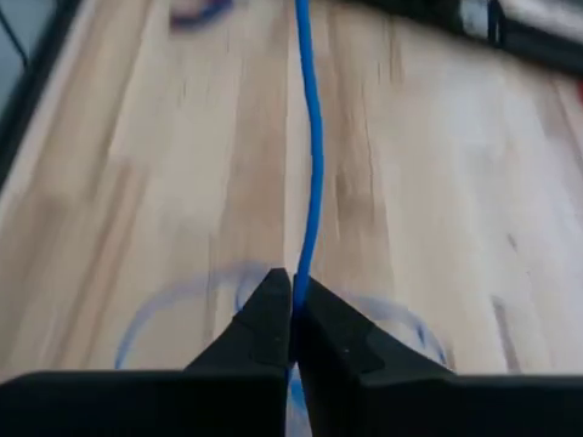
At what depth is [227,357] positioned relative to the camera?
0.060 meters

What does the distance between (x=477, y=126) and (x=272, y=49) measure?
228mm

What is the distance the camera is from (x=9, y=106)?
0.820 ft

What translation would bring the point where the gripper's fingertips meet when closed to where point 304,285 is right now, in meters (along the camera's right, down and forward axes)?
(0.003, -0.003, -0.014)

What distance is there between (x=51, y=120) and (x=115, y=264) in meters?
0.115

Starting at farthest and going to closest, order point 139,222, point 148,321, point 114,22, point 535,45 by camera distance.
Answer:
point 535,45, point 114,22, point 139,222, point 148,321

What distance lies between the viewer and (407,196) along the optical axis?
1.135ft

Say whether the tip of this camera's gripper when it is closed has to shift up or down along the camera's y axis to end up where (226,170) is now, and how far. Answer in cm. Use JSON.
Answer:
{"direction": "up", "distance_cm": 5.5}

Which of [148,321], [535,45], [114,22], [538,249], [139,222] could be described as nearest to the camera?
[148,321]

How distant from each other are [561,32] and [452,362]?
20.27 inches

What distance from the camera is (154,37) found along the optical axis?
1.064 feet

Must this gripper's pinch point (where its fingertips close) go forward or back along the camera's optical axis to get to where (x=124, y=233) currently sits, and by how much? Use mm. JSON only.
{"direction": "forward", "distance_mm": 132}

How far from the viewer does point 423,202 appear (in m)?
0.350

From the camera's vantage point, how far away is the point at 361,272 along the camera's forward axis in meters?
0.294

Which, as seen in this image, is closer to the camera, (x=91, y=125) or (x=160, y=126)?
(x=91, y=125)

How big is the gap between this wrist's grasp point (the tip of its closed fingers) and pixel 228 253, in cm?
15.8

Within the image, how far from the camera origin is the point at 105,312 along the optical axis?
0.217m

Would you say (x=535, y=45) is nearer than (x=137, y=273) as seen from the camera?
No

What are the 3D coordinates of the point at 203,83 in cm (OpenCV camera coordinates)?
(-7.4, -11.2, 32.1)

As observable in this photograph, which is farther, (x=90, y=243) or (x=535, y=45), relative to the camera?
(x=535, y=45)

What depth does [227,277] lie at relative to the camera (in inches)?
10.00

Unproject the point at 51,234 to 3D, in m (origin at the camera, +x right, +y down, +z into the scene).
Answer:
(-0.145, 0.010, 0.224)

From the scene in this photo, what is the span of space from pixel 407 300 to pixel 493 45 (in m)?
0.368

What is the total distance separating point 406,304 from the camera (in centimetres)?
29.5

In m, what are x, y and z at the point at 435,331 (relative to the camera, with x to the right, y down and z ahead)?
(0.103, 0.082, 0.294)

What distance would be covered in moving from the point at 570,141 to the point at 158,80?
1.502 ft

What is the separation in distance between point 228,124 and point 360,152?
117 mm
